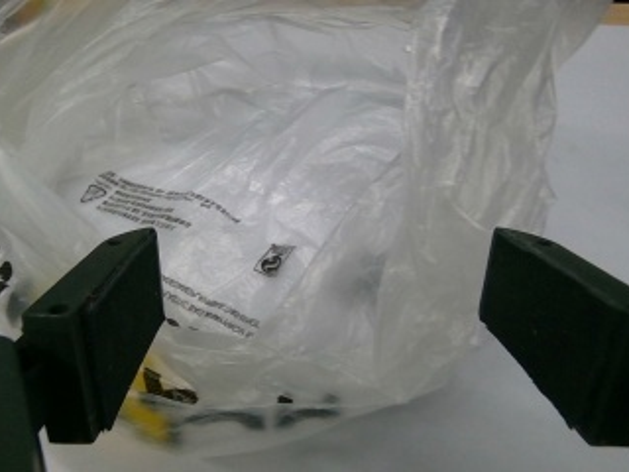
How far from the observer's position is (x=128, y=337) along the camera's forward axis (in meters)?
0.08

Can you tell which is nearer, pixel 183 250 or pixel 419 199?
pixel 419 199

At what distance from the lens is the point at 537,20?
142mm

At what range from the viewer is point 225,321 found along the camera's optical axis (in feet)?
0.64

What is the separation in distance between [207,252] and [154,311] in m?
0.13

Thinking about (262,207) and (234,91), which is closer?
(262,207)

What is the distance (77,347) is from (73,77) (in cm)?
23.6

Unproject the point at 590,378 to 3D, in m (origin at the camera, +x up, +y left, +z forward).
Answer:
(-0.024, -0.046, 0.075)

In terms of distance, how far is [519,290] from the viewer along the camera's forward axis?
0.299 feet

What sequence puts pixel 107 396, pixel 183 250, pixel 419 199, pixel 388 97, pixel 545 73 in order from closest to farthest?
pixel 107 396 < pixel 419 199 < pixel 545 73 < pixel 183 250 < pixel 388 97

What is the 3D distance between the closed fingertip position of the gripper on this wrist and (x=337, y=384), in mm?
52

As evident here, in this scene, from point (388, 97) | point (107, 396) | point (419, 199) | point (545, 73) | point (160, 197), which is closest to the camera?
point (107, 396)

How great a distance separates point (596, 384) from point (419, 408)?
0.10 m

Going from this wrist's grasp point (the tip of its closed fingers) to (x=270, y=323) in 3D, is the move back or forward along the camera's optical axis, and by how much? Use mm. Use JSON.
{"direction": "forward", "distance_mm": 46}

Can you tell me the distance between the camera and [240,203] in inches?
9.62

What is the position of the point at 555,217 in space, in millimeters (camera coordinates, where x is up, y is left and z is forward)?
(10, -122, 226)

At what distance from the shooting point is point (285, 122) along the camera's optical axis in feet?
0.96

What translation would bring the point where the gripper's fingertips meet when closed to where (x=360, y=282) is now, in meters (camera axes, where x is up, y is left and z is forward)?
(-0.010, -0.018, 0.064)

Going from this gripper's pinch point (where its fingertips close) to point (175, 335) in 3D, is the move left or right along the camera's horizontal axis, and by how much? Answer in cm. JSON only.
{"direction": "left", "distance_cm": 4.6}

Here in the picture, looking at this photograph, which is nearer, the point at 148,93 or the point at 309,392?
the point at 309,392

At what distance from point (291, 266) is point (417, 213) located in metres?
0.10

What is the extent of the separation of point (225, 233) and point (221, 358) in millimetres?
105

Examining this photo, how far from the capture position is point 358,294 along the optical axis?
6.93 inches

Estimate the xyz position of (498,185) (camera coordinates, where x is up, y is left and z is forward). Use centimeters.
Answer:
(1.6, -5.9, 14.3)

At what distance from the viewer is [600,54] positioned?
326mm

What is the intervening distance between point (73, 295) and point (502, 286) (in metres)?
0.09

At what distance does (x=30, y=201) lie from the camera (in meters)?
0.20
